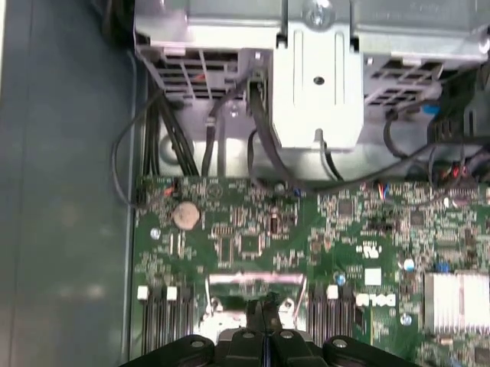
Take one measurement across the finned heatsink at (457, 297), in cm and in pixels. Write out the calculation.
Actual size ≈ 4.4 cm
Edges: (457, 274), (457, 331)
Size in the image = 331 − 274 = 57 px
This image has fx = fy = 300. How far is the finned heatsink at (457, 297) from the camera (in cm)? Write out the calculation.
Depth = focal length × actual size / size in the image = 300 × 4.4 / 57 = 23.2 cm
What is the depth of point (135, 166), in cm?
23.6
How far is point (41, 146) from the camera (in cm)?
12.6
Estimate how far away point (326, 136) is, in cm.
15.8
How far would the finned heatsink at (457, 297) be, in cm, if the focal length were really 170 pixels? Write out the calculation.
Depth = focal length × actual size / size in the image = 170 × 4.4 / 57 = 13.1 cm
